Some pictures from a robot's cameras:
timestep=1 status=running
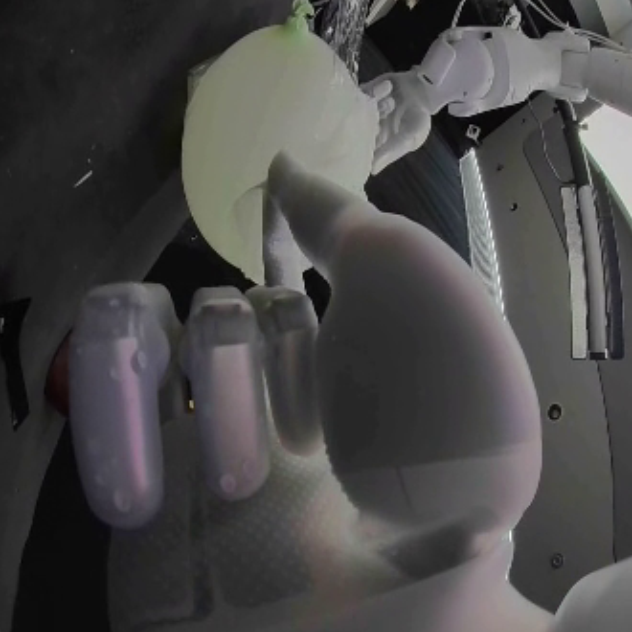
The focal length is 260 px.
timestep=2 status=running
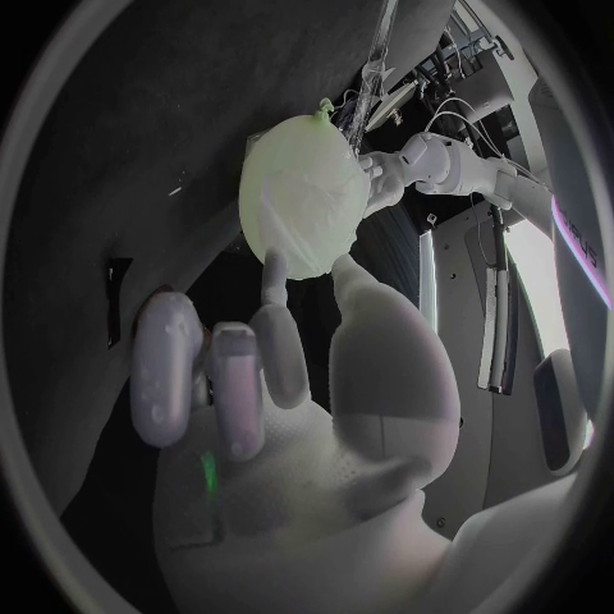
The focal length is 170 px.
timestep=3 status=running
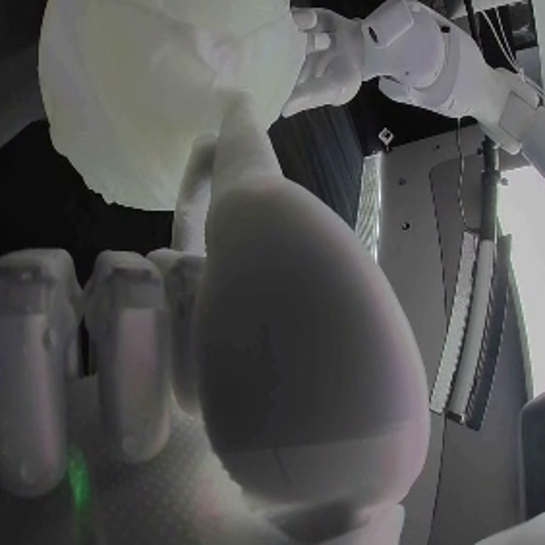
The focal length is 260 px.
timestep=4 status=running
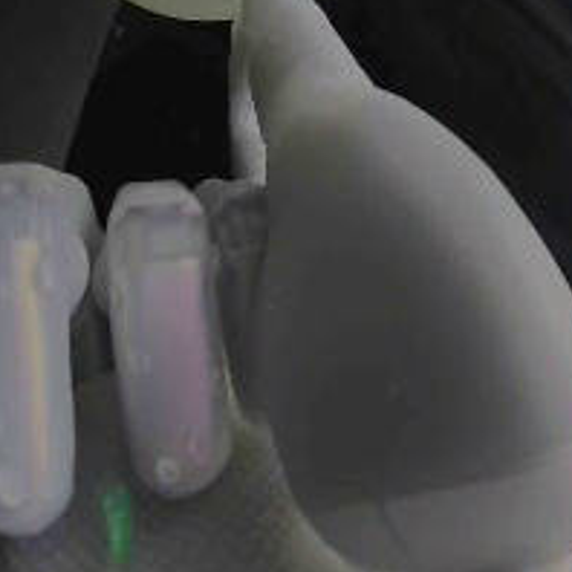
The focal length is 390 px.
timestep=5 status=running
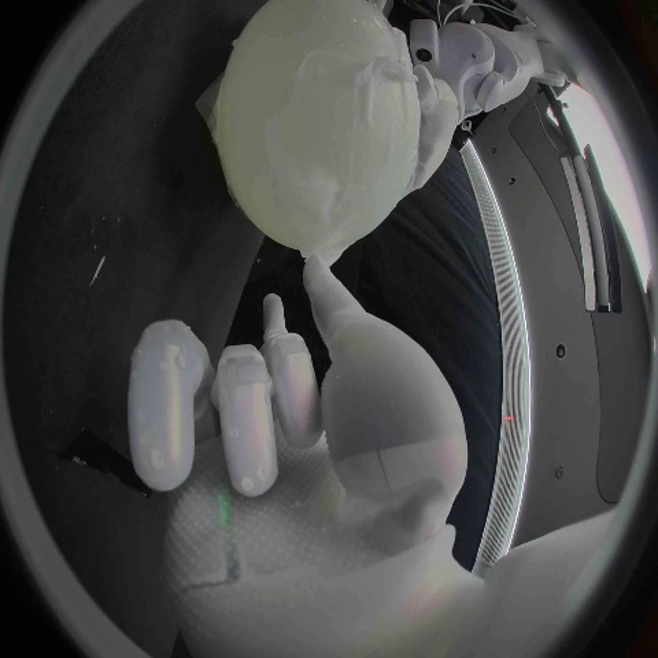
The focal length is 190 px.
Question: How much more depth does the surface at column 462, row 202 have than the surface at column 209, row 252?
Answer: roughly 105.4 cm

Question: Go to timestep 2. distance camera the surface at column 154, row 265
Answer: roughly 15.6 cm

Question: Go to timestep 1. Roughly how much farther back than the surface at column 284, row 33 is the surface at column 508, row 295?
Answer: roughly 129.8 cm

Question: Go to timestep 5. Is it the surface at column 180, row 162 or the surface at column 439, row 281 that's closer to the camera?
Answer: the surface at column 180, row 162

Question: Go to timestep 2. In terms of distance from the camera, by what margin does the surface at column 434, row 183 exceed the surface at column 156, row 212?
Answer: roughly 15.3 cm

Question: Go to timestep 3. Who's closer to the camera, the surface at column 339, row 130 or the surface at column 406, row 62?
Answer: the surface at column 406, row 62

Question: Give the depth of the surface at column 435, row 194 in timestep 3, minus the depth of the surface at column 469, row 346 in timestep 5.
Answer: 93.1 cm

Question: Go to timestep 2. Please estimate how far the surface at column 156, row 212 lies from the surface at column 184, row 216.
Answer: roughly 5.0 cm

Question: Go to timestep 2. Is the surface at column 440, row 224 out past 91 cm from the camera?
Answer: yes

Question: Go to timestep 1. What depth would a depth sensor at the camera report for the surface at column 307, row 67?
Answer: roughly 12.9 cm

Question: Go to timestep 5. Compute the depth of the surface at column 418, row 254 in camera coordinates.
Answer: roughly 91.3 cm

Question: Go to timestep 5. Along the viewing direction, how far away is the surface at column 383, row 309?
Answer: roughly 79.5 cm

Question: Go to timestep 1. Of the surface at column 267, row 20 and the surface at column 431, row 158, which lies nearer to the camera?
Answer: the surface at column 267, row 20

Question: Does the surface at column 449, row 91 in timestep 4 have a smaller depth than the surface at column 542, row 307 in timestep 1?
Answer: yes

